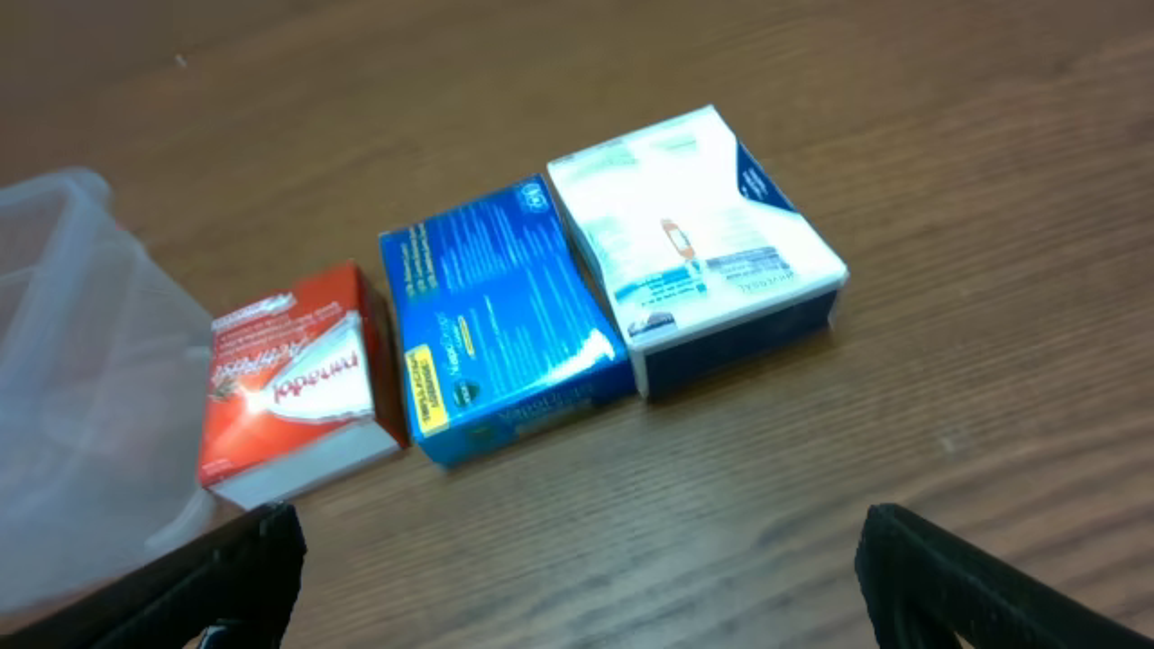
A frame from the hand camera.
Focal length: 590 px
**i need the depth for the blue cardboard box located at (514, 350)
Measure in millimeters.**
Roughly 218 mm.

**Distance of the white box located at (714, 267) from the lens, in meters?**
Its depth is about 0.206 m.

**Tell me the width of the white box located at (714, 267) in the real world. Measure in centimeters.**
It measures about 7.7 cm.

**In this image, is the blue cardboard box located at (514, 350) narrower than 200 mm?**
Yes.

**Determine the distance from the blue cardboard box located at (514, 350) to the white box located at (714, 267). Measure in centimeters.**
Close to 7.8 cm.

